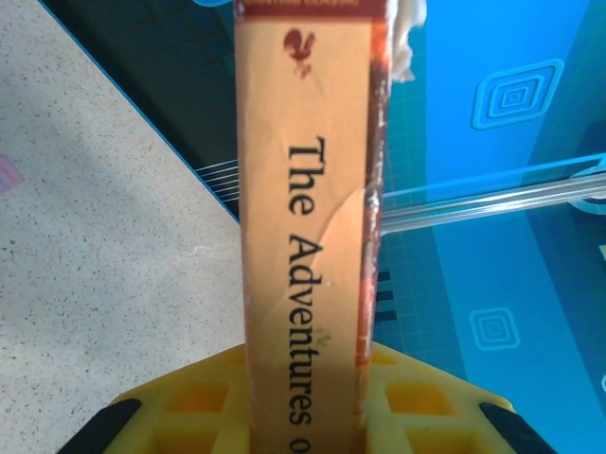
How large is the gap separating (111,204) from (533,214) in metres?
0.77

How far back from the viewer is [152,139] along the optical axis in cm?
54.6

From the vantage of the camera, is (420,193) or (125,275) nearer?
(125,275)

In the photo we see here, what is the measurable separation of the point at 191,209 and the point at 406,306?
1.521 ft

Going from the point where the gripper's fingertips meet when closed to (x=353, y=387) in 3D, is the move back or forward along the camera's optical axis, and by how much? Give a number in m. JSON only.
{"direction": "back", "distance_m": 0.039}

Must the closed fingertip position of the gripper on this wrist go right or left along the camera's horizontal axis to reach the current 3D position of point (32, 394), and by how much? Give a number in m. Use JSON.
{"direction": "left", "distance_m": 0.230}

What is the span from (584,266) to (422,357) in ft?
1.14

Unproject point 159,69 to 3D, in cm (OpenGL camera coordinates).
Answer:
(-19.3, 21.2, -49.4)

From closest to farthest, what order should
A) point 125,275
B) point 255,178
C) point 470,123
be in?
point 255,178, point 125,275, point 470,123

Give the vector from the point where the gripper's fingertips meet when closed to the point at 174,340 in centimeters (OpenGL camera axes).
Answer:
(-18.1, -12.6, -42.0)

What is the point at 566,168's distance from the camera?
2.390 ft

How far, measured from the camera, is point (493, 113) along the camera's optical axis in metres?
0.59

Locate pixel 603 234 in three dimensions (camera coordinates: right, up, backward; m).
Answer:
(0.572, -0.014, -0.693)

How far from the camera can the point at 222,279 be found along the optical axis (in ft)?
2.26

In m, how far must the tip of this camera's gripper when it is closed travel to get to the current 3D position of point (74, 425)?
0.36

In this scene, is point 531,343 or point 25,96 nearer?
point 25,96

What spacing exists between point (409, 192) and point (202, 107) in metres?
0.45

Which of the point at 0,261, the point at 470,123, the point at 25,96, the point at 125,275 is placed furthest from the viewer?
the point at 470,123

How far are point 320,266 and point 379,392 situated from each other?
3.4 centimetres

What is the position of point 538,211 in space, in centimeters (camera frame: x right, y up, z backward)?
(48.6, 3.1, -75.4)

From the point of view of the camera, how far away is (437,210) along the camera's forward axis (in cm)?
80.5

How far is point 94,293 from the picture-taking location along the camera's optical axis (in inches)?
15.34

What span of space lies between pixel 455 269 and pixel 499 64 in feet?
1.31

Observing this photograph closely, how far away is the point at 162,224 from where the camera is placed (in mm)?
533

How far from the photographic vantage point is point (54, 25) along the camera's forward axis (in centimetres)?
39.9

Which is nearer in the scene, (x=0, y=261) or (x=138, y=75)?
(x=0, y=261)

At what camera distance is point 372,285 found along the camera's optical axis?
50 mm
